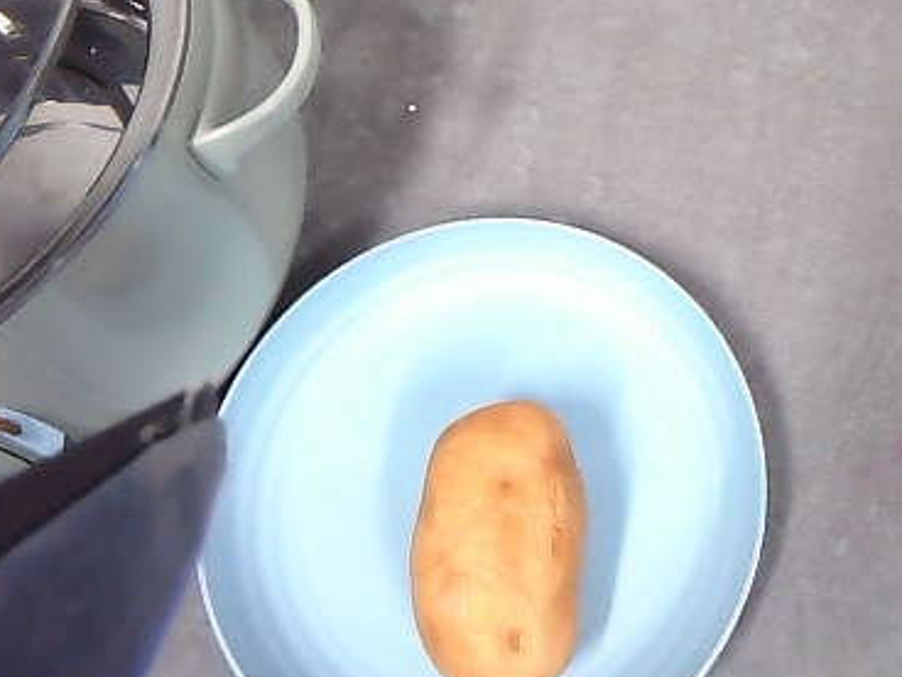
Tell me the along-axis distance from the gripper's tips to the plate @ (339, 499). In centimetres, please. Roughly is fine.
Roughly 23 cm.
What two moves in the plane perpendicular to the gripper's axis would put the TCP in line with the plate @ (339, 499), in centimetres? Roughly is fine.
Left by 10 cm / down by 18 cm.
